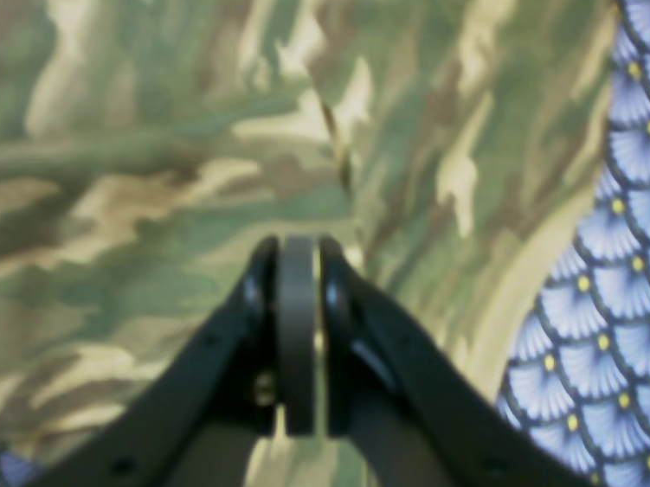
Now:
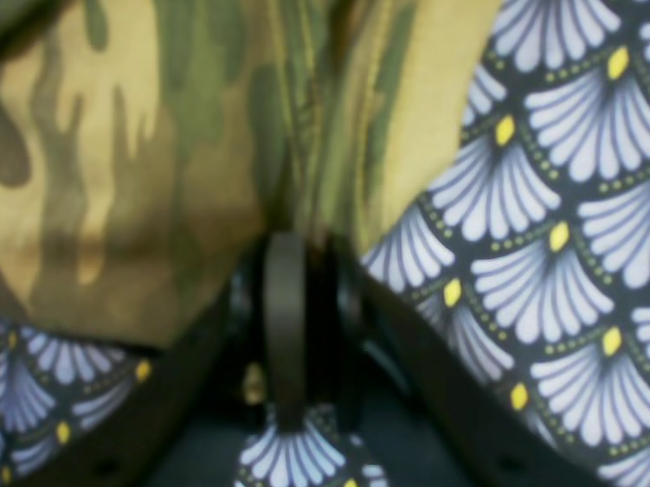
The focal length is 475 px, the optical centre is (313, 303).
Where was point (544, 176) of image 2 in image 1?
out of view
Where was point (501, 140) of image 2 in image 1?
hidden
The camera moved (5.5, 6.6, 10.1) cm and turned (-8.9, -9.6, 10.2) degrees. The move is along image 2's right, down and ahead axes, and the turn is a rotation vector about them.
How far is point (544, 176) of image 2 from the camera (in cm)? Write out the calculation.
Same point in image 1: out of view, so can't triangulate
Depth ≈ 11.2 cm
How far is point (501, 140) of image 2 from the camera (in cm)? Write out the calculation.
Same point in image 1: hidden, so can't triangulate
Depth ≈ 11.3 cm
